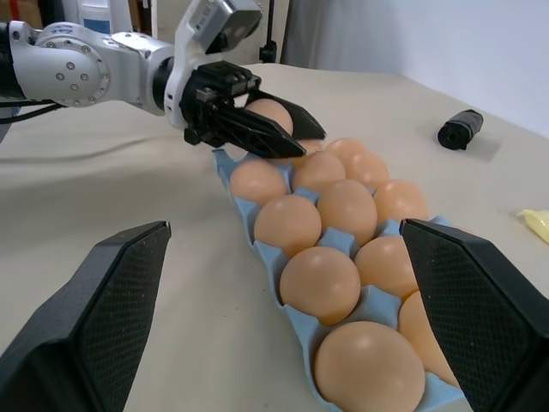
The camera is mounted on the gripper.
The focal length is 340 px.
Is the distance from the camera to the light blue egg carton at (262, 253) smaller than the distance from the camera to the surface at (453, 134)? yes
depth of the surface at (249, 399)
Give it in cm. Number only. 16.6
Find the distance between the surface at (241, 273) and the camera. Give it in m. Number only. 0.237
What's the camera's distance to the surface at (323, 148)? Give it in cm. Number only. 31.3
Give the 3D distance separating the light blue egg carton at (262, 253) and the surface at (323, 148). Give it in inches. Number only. 5.7
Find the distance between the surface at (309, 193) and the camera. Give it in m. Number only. 0.248
